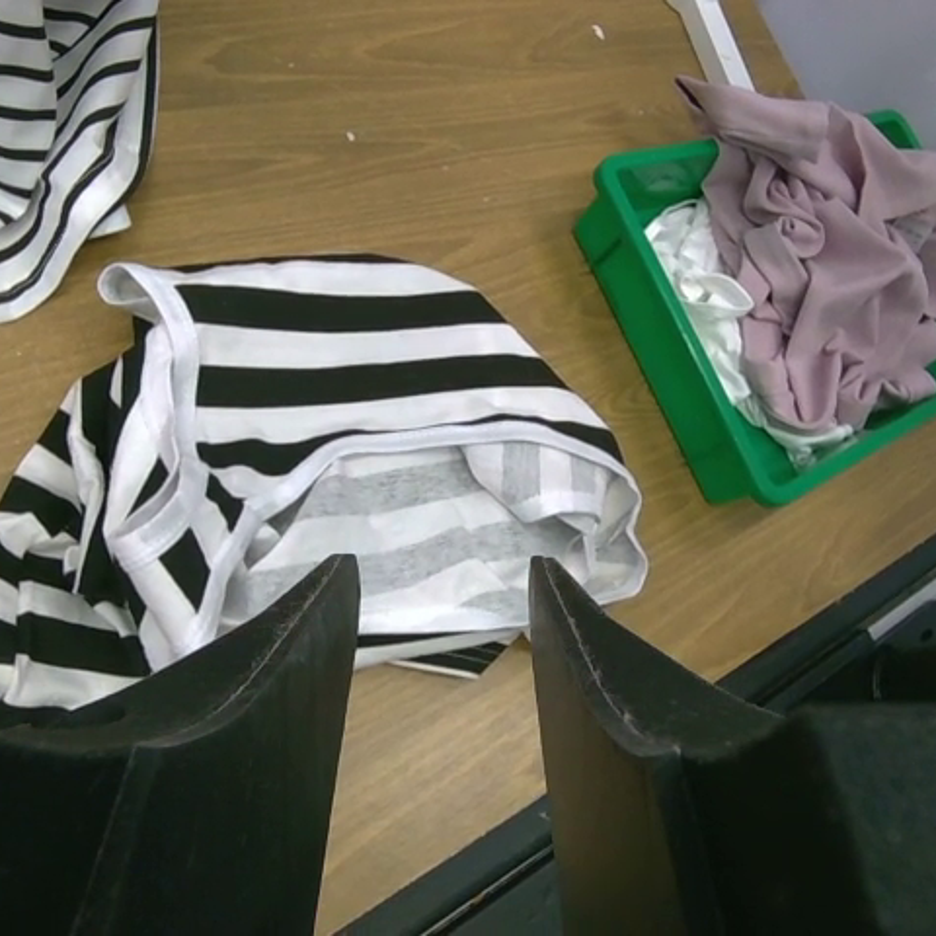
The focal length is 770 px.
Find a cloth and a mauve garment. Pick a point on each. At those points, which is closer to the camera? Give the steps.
Cloth: at (299, 410), depth ≈ 36.8 cm
Mauve garment: at (818, 205), depth ≈ 56.2 cm
Depths: 36.8 < 56.2
Closer: cloth
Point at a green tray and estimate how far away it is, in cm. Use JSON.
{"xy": [736, 463], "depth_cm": 46.8}
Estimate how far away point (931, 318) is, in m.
0.639
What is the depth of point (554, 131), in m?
0.563
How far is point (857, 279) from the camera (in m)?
0.555
